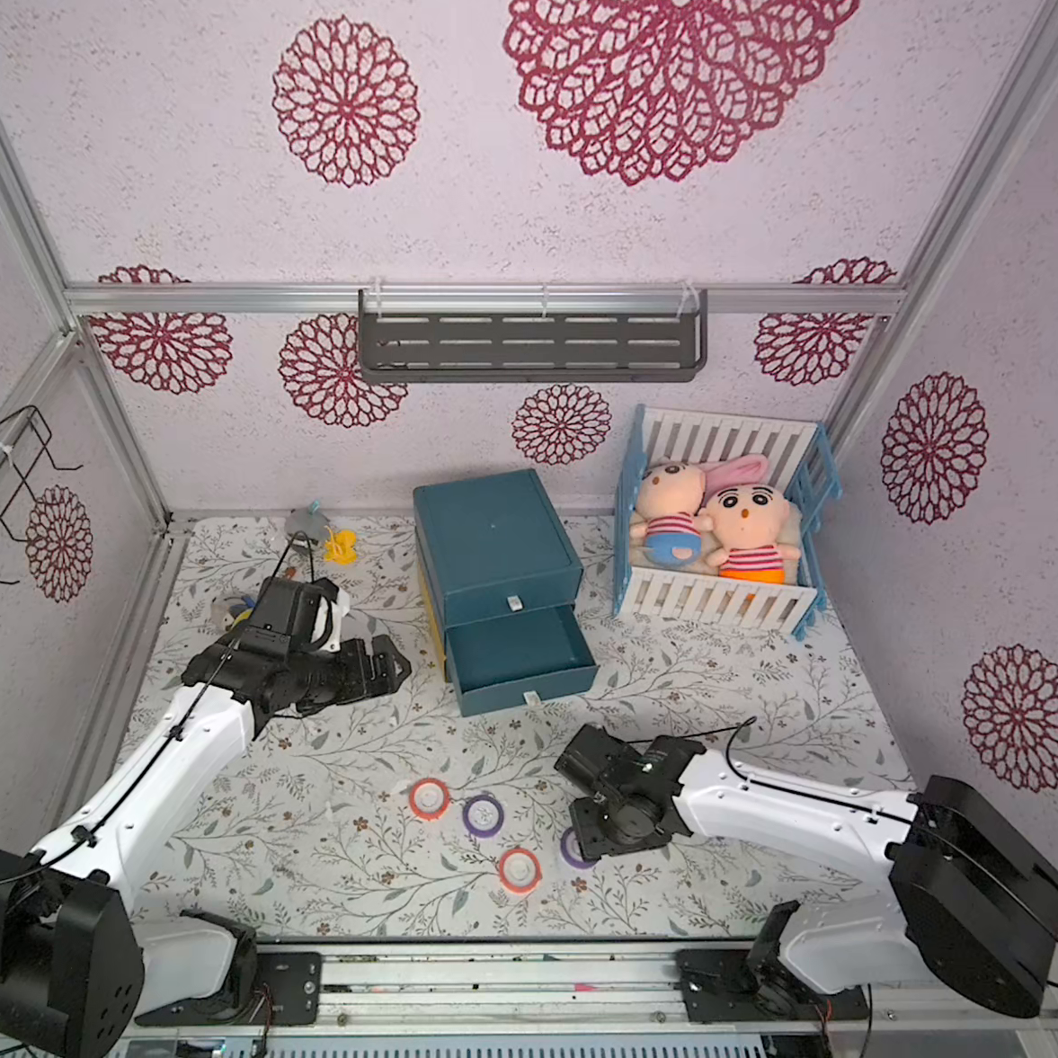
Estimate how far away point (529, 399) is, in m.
1.12
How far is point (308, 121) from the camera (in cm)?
79.8
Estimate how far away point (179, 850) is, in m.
0.86
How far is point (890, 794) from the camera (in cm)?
48.5
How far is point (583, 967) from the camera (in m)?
0.78
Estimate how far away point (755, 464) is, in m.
1.12
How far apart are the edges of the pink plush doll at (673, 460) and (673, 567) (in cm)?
17.6
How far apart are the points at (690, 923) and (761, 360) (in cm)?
82.8
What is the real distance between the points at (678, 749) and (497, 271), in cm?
68.6
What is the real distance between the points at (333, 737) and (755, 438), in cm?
83.4
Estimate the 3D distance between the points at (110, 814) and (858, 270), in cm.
112.3
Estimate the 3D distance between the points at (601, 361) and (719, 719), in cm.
54.8
